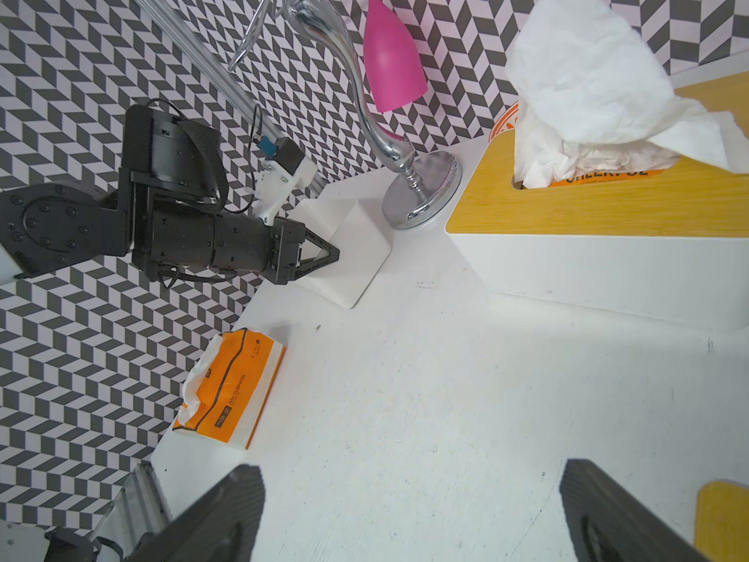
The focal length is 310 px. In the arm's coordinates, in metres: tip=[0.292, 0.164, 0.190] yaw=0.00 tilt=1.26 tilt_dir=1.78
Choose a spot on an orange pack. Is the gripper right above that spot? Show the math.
Orange pack: at (226, 387)
Going straight down, the gripper lands at: (543, 541)
Error right in the picture ≈ -0.363 m
Error up in the picture ≈ 0.174 m
Picture right, in the arm's axes = (cos(yaw), sin(yaw)) = (cos(0.00), sin(0.00)) = (1.000, 0.000)
Picture up, in the arm's axes = (-sin(yaw), cos(yaw)) = (0.000, 1.000)
Move = error right * picture right + error up * picture up = -0.363 * (1.000, 0.000) + 0.174 * (0.000, 1.000) = (-0.363, 0.174) m
New position = tip + move = (0.292, 0.164) + (-0.363, 0.174) = (-0.071, 0.338) m
Length of the move = sqrt((-0.363)^2 + 0.174^2) = 0.403 m
Lined up (within 0.02 m)? 0.403 >= 0.02, so no
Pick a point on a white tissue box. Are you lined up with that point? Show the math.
White tissue box: at (361, 266)
Going straight down, the gripper lands at: (543, 541)
Error right in the picture ≈ -0.154 m
Error up in the picture ≈ 0.309 m
Picture right, in the arm's axes = (cos(yaw), sin(yaw)) = (cos(0.00), sin(0.00)) = (1.000, 0.000)
Picture up, in the arm's axes = (-sin(yaw), cos(yaw)) = (0.000, 1.000)
Move = error right * picture right + error up * picture up = -0.154 * (1.000, 0.000) + 0.309 * (0.000, 1.000) = (-0.154, 0.309) m
New position = tip + move = (0.292, 0.164) + (-0.154, 0.309) = (0.138, 0.473) m
Length of the move = sqrt((-0.154)^2 + 0.309^2) = 0.345 m
Lined up (within 0.02 m)? 0.345 >= 0.02, so no
